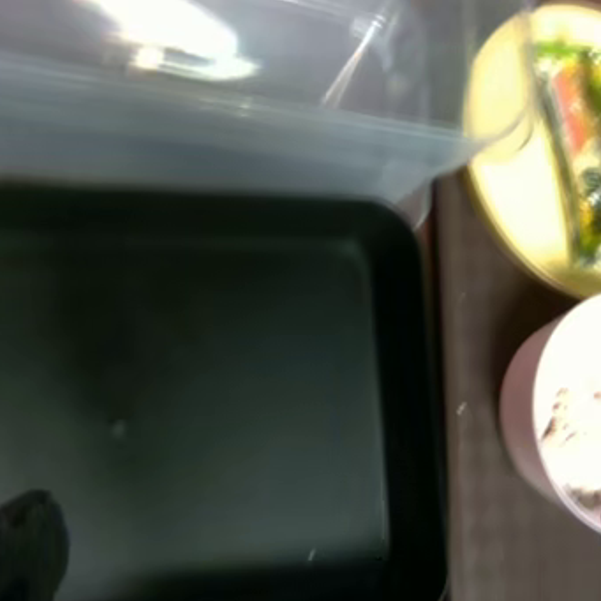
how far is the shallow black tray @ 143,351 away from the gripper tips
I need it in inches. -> 7.1
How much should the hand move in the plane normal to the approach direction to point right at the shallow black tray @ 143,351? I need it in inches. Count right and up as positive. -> [-3.3, -2.2]
